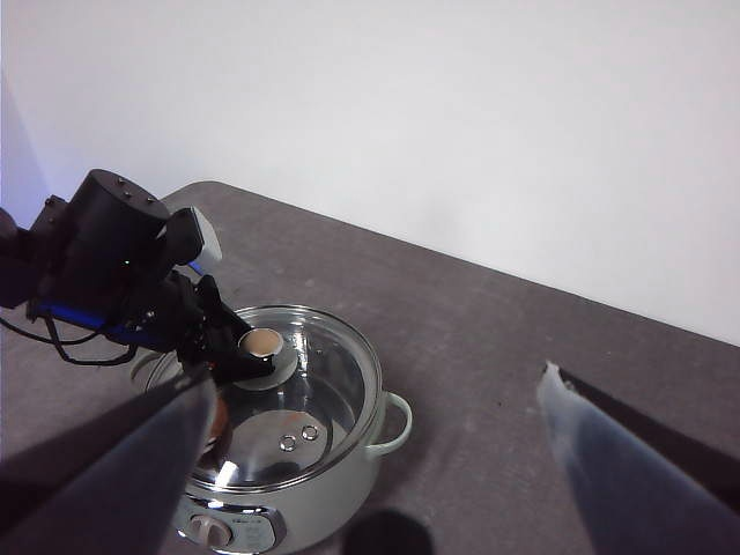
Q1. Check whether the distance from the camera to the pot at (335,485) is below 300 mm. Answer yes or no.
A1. No.

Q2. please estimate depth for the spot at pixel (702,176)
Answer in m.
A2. About 0.684 m.

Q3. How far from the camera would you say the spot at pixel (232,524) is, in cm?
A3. About 45.3 cm.

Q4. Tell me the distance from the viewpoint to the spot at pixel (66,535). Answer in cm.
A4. About 7.6 cm.

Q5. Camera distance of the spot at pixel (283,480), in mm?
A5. About 448 mm.

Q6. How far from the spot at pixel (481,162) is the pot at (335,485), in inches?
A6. About 21.3 in.

